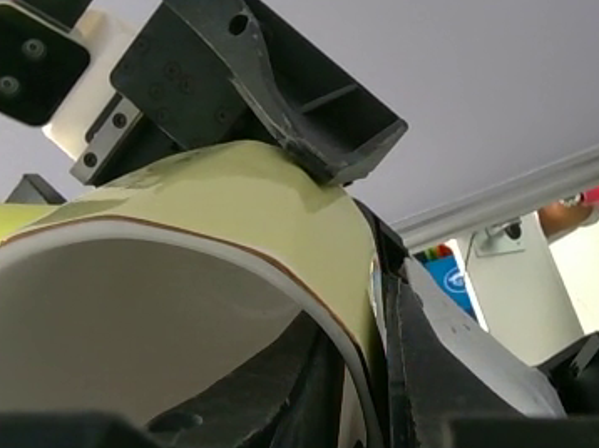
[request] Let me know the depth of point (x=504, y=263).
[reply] Roughly 99.3cm from the viewpoint.
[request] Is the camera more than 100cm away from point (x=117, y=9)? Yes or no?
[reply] no
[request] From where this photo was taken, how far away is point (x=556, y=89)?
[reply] I'd say 65.6cm.
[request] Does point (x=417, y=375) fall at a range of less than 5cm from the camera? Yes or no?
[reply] no
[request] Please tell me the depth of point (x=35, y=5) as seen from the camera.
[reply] About 26.6cm from the camera.
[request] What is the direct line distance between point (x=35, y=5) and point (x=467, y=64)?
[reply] That's roughly 45.5cm.
